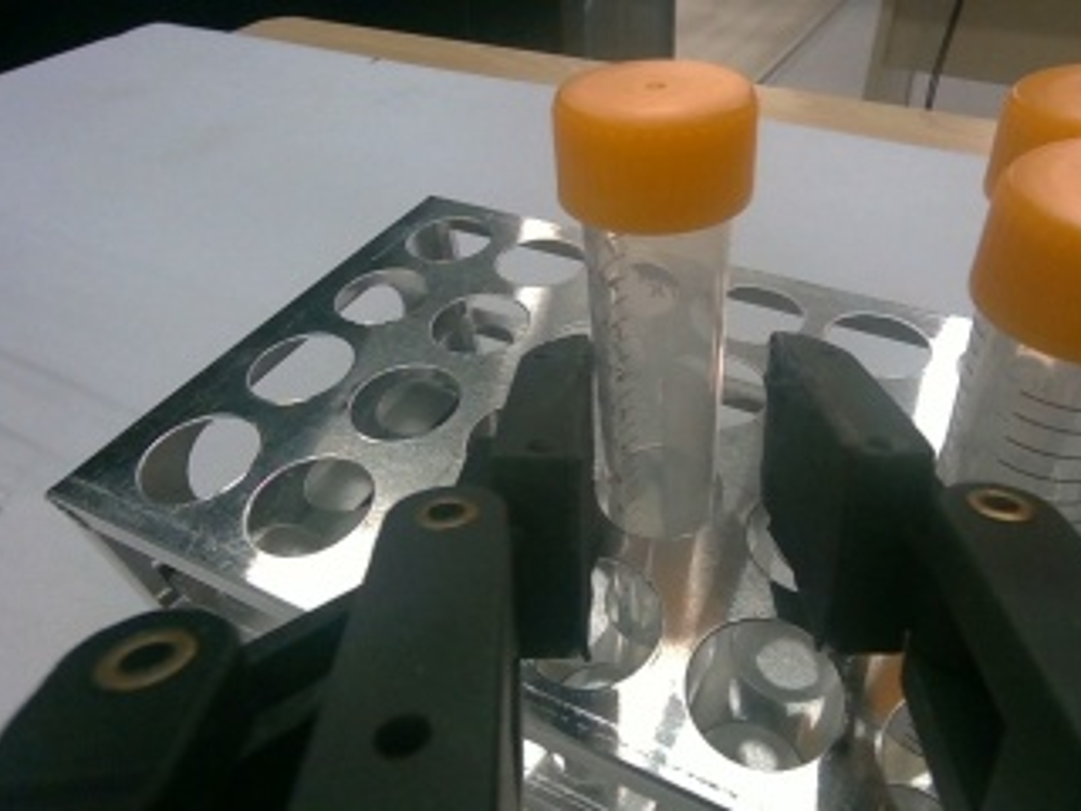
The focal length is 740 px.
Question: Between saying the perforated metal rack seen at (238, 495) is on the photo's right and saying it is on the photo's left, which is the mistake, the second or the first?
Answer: The first

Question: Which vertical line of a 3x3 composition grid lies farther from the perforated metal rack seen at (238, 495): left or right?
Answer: Right

